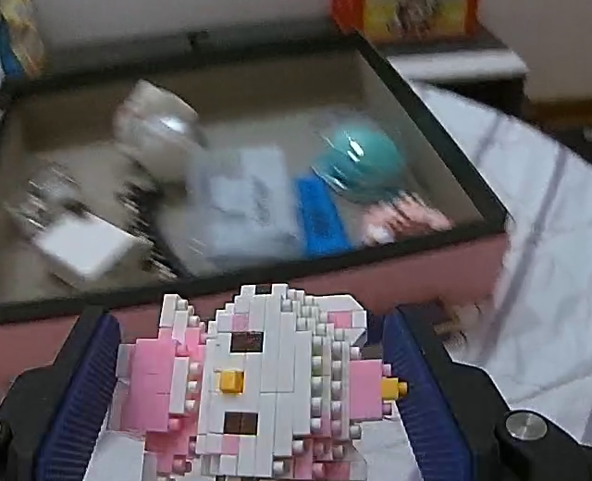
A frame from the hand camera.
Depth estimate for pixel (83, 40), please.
That's 1.308 meters.

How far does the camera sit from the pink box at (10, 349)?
Roughly 0.247 meters.

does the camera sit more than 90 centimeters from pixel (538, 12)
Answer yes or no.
yes

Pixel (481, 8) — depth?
Depth: 1.446 meters.

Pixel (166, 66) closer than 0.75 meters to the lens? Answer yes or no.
yes

